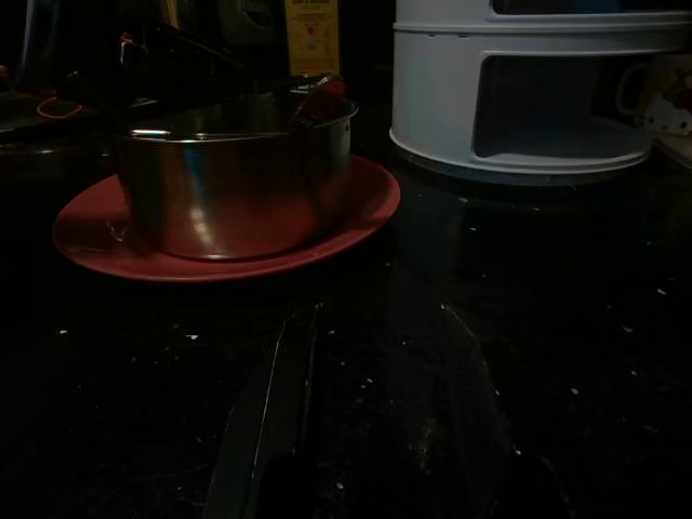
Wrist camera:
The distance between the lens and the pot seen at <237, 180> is 8.8 in.
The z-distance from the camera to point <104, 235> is 10.3 in.
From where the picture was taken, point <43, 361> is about 7.6 in away.
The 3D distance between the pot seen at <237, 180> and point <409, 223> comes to 5.0 in.
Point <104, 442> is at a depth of 6.1 in.
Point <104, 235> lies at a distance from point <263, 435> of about 9.4 in.
